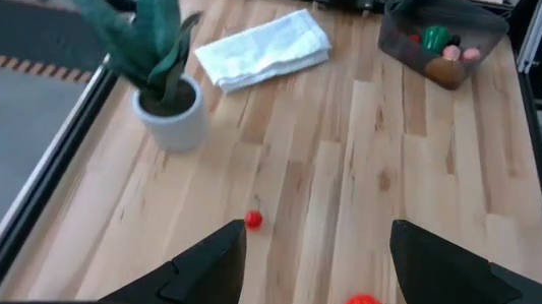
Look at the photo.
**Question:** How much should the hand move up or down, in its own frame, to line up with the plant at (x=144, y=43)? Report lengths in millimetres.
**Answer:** Up by 76 millimetres.

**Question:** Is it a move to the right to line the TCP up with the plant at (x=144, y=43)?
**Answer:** Nope.

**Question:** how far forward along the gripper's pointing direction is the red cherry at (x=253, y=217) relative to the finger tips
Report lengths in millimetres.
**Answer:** 310 millimetres.

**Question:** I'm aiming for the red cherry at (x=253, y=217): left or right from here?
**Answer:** Left.

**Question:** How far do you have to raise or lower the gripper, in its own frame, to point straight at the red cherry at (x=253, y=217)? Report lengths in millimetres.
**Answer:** Down by 146 millimetres.

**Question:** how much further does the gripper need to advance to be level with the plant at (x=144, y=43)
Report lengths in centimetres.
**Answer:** 33.9 centimetres.

